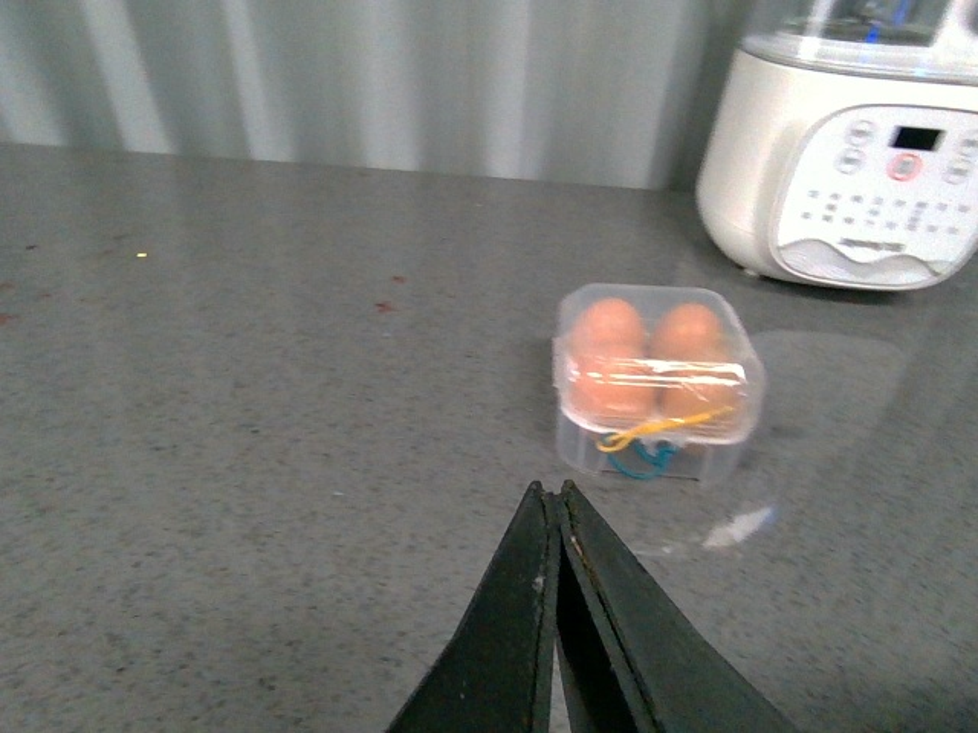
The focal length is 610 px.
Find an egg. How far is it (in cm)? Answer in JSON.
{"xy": [608, 321], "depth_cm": 32.7}
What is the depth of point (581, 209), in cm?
64.8
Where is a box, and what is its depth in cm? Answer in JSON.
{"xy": [657, 365], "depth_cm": 29.0}
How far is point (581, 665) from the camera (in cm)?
7.5
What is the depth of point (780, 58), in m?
0.442
